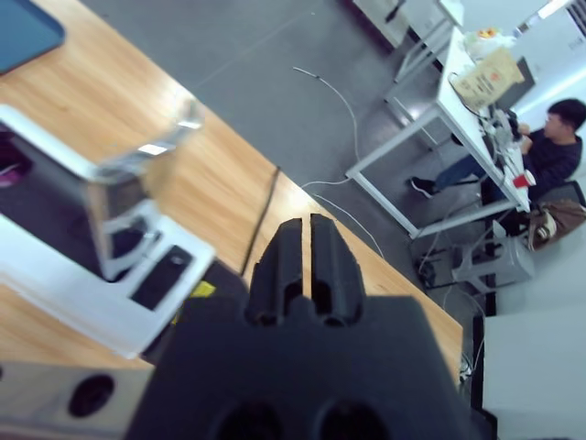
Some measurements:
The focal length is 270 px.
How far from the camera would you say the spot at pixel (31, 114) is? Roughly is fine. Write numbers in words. thirty-seven centimetres
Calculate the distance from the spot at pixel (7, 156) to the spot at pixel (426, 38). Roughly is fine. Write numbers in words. four hundred sixteen centimetres
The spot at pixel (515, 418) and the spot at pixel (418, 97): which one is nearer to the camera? the spot at pixel (515, 418)
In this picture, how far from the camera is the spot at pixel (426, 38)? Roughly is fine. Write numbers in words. three hundred twenty-two centimetres
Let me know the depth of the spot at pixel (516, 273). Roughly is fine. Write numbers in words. two hundred eight centimetres
